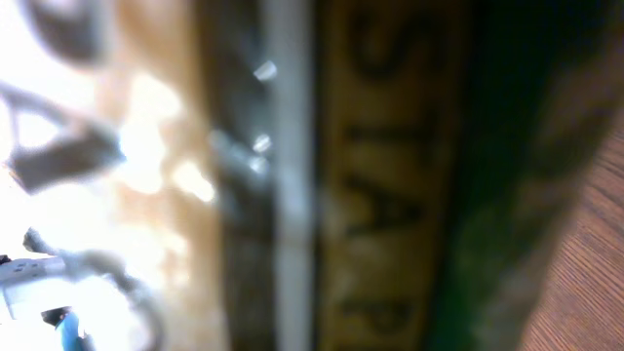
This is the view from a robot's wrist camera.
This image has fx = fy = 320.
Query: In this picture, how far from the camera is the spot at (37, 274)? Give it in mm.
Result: The spot at (37, 274) sits about 389mm away.
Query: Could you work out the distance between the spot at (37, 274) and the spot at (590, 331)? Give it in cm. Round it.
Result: Straight line: 54cm.
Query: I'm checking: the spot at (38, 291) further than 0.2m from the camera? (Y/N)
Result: Y
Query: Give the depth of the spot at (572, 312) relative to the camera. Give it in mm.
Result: It's 175mm away.
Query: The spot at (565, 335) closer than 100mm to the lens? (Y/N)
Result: N
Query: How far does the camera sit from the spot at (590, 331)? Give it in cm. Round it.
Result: About 17cm.
